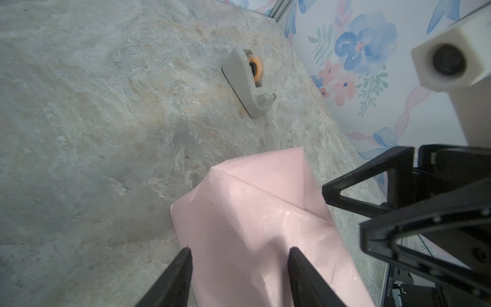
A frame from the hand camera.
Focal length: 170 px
Q1. Set the gripper width for the tape dispenser: how wide is it (cm)? Leave out the unit.
A1. 6.2

Q2. What's the range from the camera to the tape dispenser (cm)? Leave out the unit.
A2. 31.0

